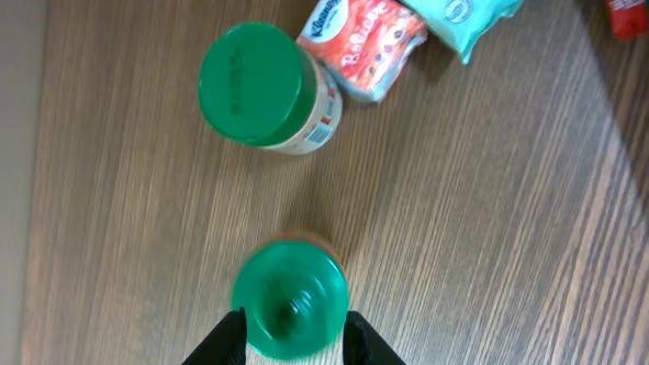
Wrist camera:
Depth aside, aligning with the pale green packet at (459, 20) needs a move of 9.2cm to the right and 7.9cm up.
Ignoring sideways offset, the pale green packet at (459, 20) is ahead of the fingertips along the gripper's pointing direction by 15.2cm.
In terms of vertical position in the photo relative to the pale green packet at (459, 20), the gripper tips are further down.
